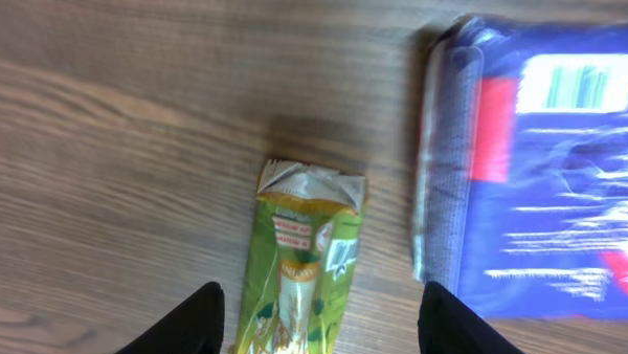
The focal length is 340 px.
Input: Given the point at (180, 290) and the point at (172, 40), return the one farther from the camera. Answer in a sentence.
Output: Between the point at (180, 290) and the point at (172, 40), the greater distance from the camera belongs to the point at (180, 290).
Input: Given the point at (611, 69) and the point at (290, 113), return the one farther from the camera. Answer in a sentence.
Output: Between the point at (611, 69) and the point at (290, 113), the greater distance from the camera belongs to the point at (290, 113).
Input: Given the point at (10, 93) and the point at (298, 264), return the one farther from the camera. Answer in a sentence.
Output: Between the point at (10, 93) and the point at (298, 264), the greater distance from the camera belongs to the point at (10, 93).
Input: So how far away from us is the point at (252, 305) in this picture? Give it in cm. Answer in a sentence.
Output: Relative to the camera, the point at (252, 305) sits at a depth of 17.1 cm.
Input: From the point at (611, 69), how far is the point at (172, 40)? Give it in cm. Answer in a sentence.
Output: Measured point to point, the point at (611, 69) and the point at (172, 40) are 18.3 cm apart.
